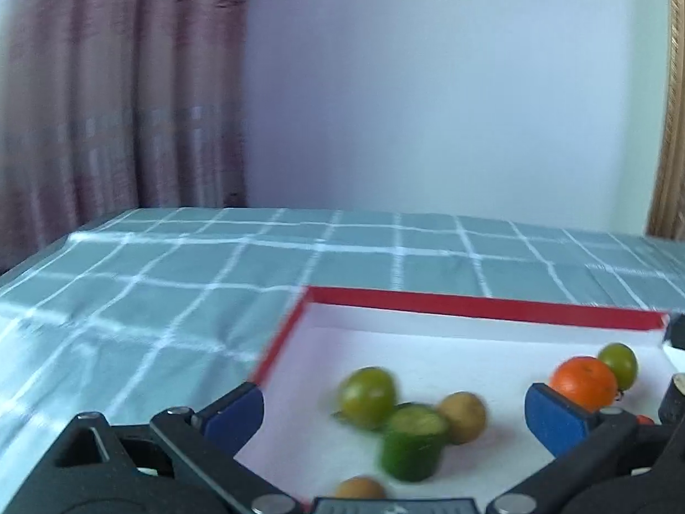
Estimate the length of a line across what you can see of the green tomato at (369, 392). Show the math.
Physical span ≈ 3.5 cm
Edge pixels: (350, 422), (385, 370)
Span in pixels = sqrt((385 - 350)^2 + (422 - 370)^2) = 63 px
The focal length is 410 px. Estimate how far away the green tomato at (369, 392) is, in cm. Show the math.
Distance = focal length * physical span / span in pixels = 410 * 3.5 / 63 = 22.8 cm
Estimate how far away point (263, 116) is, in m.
1.186
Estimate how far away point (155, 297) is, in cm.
35.0
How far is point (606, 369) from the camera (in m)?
0.238
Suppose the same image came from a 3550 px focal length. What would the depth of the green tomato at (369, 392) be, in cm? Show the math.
Distance = focal length * physical span / span in pixels = 3550 * 3.5 / 63 = 197.2 cm
